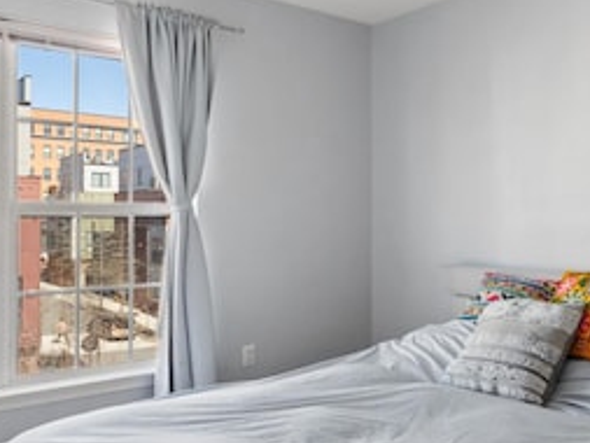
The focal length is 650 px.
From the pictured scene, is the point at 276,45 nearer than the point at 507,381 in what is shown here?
No

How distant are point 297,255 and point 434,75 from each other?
1334 mm

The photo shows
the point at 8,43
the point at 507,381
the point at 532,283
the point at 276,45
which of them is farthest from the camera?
the point at 276,45

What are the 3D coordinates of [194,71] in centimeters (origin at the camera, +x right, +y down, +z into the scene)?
(-48, -77, 355)

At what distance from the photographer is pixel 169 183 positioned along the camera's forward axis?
349 centimetres

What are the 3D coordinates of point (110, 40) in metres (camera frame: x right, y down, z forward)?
(-0.86, -0.88, 3.48)

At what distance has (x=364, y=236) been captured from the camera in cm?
420

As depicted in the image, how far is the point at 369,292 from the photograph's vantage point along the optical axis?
165 inches

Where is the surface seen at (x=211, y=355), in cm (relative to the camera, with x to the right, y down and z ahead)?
(-41, 70, 346)

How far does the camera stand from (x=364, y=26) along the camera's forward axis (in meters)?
4.23

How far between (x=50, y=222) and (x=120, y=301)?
1.67 ft

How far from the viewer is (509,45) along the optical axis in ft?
10.8

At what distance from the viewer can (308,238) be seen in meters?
3.97

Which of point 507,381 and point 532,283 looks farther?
point 532,283

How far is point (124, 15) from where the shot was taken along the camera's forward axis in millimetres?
3412

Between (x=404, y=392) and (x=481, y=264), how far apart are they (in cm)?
132

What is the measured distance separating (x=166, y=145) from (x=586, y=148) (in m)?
2.07

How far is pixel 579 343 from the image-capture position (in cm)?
227

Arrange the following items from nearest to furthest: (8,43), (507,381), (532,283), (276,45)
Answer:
(507,381) → (532,283) → (8,43) → (276,45)

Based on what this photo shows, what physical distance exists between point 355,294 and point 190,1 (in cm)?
193

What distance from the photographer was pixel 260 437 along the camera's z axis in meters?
1.97

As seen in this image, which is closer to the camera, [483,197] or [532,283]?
[532,283]

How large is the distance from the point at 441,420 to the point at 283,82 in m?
2.43
